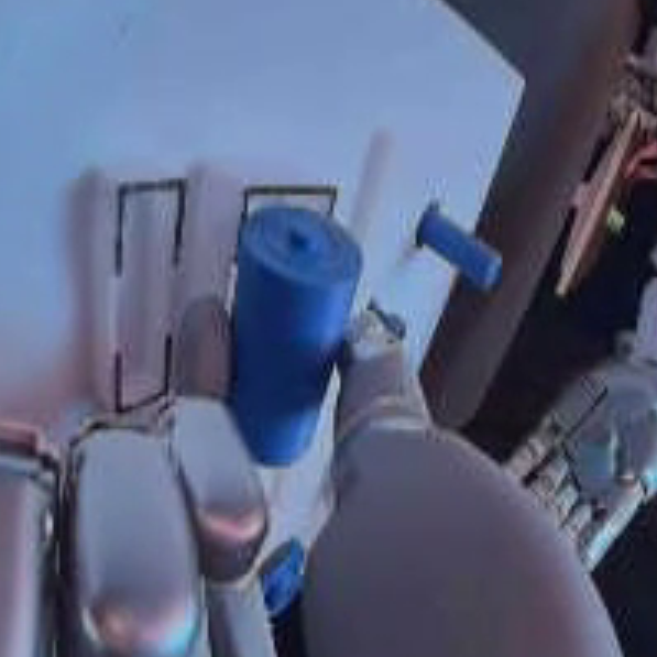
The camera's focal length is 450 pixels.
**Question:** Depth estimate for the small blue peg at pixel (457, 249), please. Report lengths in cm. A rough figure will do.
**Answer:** 22 centimetres from the camera.

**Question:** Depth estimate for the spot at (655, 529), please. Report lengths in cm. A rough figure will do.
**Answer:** 127 centimetres from the camera.

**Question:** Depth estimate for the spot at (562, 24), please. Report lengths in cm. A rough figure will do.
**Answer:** 30 centimetres from the camera.

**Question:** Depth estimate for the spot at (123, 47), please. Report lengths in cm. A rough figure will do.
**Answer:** 9 centimetres from the camera.

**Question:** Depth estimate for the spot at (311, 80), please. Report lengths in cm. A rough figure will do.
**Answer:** 14 centimetres from the camera.

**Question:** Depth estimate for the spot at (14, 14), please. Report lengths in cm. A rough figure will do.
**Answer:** 7 centimetres from the camera.

